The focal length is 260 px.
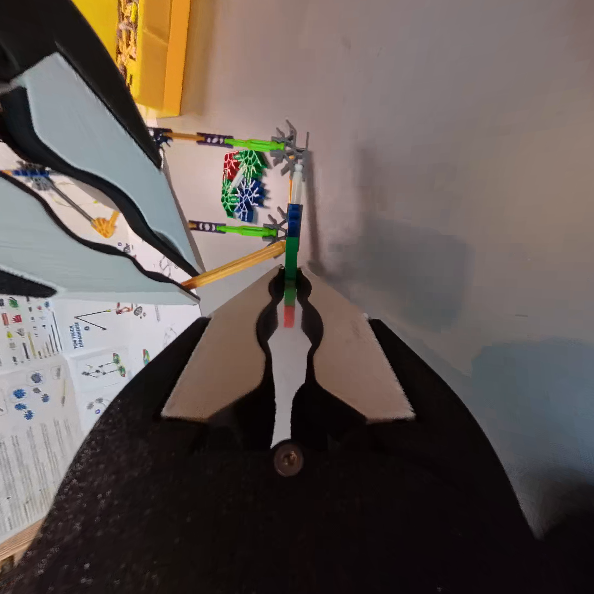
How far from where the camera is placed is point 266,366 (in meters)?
0.077

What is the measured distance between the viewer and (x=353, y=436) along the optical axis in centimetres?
6.0

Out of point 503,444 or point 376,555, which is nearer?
point 376,555

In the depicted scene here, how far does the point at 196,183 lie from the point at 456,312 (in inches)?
11.54

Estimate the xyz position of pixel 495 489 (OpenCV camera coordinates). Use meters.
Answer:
(0.039, 0.038, 0.052)

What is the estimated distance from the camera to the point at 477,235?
0.124 metres

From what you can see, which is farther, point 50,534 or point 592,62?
point 592,62

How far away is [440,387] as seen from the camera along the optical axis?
7.2 cm

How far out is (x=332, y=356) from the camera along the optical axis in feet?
0.266

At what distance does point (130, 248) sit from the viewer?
44.6 centimetres

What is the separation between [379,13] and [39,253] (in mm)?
207

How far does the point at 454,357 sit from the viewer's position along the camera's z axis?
0.134 meters

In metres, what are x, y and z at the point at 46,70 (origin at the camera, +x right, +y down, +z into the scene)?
(-0.073, -0.066, 0.074)

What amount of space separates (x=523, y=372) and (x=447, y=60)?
0.152 meters

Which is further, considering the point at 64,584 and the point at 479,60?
the point at 479,60

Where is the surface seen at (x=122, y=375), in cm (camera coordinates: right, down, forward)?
(-27.9, 12.6, 40.9)

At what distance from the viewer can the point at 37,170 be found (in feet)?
1.100

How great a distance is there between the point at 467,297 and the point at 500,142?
71 mm

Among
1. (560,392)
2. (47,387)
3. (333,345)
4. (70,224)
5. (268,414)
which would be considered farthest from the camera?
(70,224)

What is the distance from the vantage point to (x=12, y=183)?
0.243 ft

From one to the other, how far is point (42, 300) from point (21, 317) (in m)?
0.032

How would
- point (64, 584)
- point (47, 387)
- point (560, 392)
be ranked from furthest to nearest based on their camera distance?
point (47, 387) → point (560, 392) → point (64, 584)

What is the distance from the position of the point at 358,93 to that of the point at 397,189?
0.222 ft
